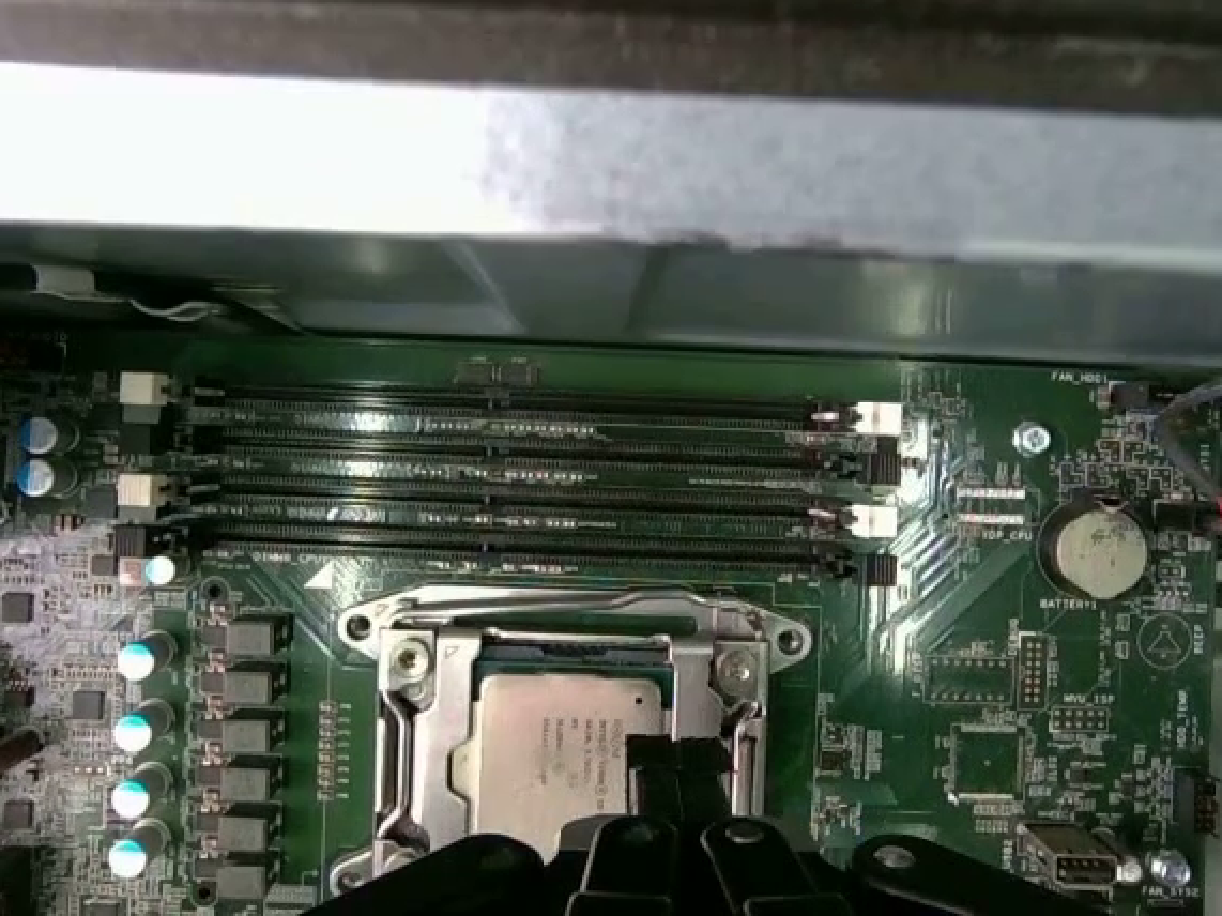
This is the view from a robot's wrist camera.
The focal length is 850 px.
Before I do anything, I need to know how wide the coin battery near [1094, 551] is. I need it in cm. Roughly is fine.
2 cm
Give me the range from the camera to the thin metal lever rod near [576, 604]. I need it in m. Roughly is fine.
0.18 m
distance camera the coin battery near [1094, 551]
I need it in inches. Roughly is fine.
7 in
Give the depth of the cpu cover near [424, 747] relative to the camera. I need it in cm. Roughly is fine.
18 cm
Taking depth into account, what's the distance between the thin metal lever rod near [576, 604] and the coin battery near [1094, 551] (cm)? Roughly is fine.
11 cm
